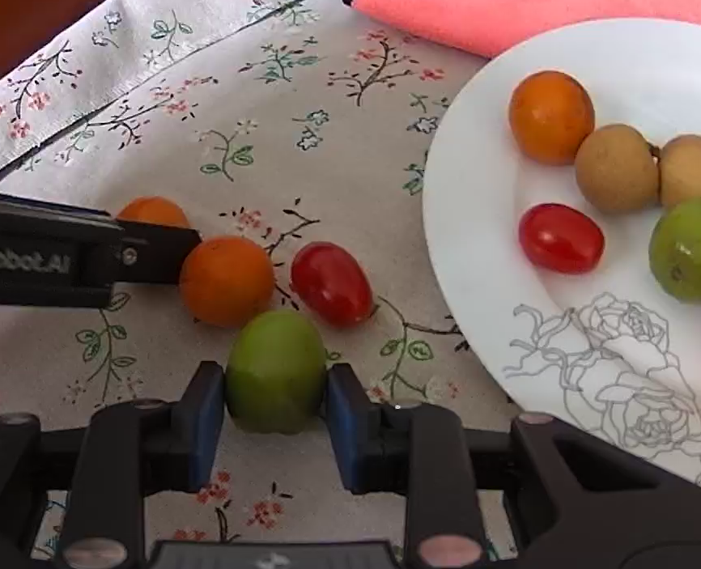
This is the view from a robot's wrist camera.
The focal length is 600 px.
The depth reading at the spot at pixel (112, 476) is 70 millimetres.
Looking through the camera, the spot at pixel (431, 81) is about 252 millimetres away.
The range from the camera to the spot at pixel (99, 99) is 287 millimetres.
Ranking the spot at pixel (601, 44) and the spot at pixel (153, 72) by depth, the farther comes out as the spot at pixel (153, 72).
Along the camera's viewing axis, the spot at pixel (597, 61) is 222 millimetres out.
